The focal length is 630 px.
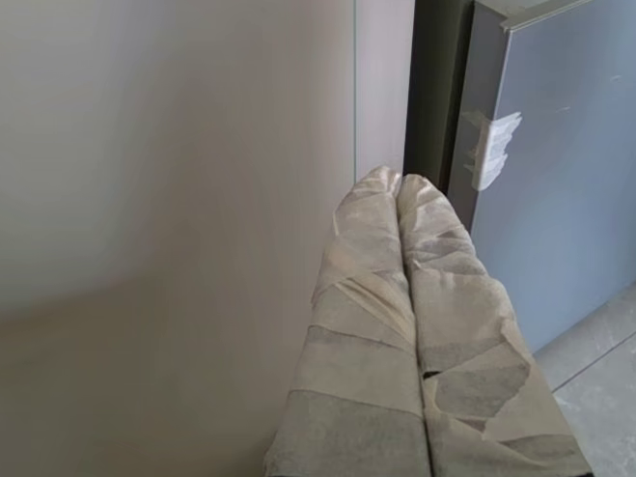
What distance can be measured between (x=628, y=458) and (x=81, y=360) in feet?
3.037

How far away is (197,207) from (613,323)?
38.49 inches

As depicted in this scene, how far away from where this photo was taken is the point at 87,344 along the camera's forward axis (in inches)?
23.25

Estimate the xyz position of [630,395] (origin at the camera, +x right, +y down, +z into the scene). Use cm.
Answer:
(57.3, 28.8, 112.8)

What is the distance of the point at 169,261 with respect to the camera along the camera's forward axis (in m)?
0.585

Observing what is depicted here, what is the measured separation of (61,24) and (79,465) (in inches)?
20.16

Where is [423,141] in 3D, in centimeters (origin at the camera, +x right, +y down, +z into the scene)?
(11.5, -10.6, 68.6)

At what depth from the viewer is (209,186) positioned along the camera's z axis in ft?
1.823

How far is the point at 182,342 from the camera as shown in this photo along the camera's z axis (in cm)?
67.5

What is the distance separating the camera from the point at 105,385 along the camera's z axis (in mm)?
646

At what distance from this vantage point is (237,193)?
580mm

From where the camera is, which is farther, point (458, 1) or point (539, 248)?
point (539, 248)

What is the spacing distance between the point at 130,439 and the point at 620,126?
2.265 ft

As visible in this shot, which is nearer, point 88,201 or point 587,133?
point 88,201

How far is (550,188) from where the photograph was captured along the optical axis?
750 mm

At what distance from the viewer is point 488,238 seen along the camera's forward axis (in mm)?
741

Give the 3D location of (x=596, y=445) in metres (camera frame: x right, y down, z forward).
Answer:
(0.485, 0.361, 1.073)

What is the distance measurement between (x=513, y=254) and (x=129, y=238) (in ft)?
1.621

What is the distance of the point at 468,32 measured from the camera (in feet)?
1.903

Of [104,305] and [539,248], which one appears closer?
[104,305]

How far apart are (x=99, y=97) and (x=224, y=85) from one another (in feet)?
0.321
